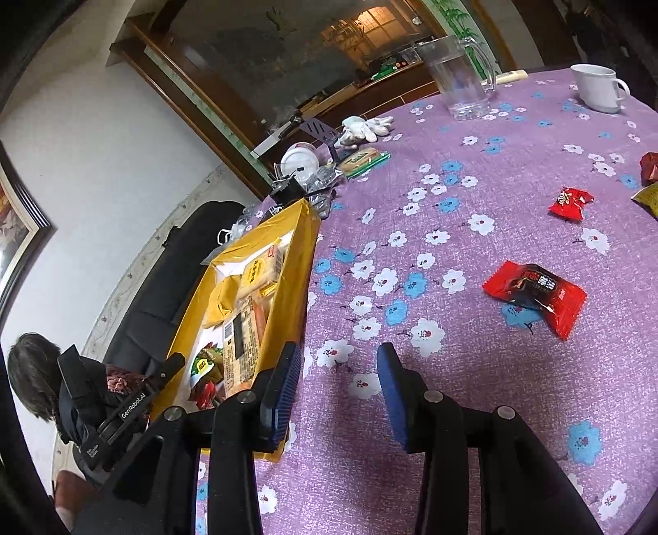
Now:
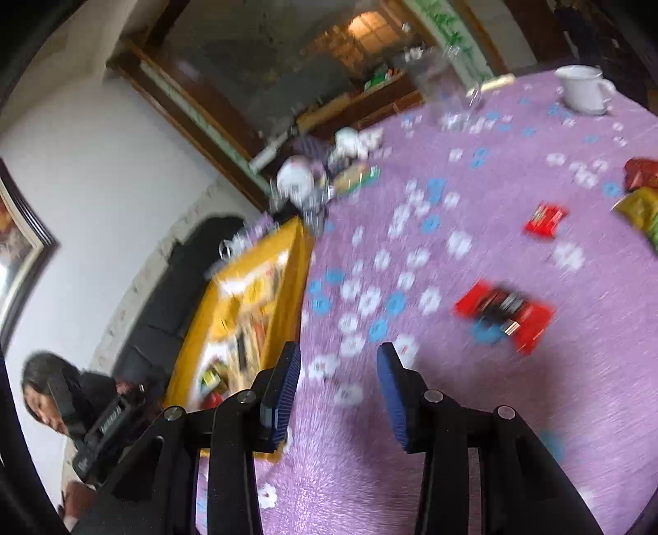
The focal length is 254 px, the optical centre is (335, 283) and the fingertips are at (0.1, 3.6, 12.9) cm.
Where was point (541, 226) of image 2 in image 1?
[565, 210]
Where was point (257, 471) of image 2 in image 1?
[257, 472]
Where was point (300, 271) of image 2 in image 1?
[305, 252]
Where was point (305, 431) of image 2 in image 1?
[312, 428]
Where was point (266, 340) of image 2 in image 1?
[268, 322]
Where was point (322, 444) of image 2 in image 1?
[333, 443]
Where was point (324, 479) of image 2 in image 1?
[334, 484]
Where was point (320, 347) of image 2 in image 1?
[330, 331]
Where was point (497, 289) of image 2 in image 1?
[527, 271]
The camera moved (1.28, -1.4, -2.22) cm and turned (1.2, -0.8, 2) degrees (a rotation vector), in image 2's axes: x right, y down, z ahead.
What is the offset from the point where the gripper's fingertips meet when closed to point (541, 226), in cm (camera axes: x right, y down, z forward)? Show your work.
Match in image 1: (565, 210)
Lens distortion: too large to triangulate
Estimated depth ≈ 14.6 cm
Right of the camera ≈ 16.1 cm
Down from the camera ≈ -4.5 cm
From the fingertips = (right, down, depth) − fingertips = (16.1, -4.5, 14.6) − (0.1, 3.6, 12.9) = (16.0, -8.1, 1.7) cm
Between the fingers? no
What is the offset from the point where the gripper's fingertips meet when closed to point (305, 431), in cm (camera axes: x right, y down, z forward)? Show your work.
Match in image 1: (312, 428)
Lens distortion: too large to triangulate
Estimated depth ≈ 16.1 cm
Right of the camera ≈ -2.2 cm
Down from the camera ≈ 10.8 cm
From the fingertips = (right, down, depth) − fingertips = (-2.2, 10.8, 16.1) − (0.1, 3.6, 12.9) = (-2.3, 7.2, 3.2) cm
Between the fingers? no
